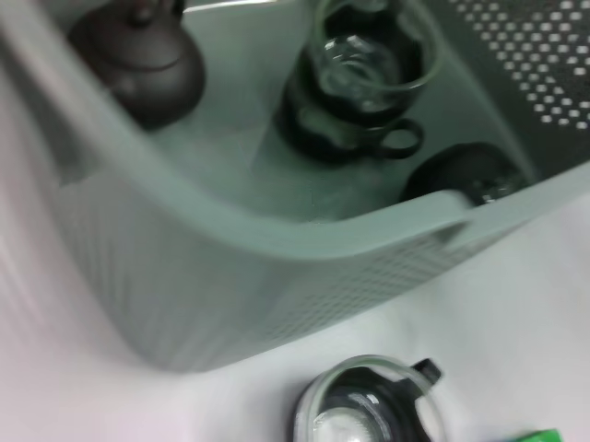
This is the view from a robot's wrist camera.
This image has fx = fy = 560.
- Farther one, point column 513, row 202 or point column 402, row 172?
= point column 402, row 172
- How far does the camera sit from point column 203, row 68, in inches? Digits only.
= 13.3
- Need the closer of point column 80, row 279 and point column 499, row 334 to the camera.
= point column 80, row 279
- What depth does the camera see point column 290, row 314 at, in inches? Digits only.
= 8.2
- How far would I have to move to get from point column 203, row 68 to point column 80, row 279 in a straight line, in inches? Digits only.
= 5.6
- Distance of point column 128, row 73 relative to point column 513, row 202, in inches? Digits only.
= 8.3
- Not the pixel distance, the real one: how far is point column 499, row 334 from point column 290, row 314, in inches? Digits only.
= 8.0
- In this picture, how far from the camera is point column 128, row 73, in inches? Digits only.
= 12.1
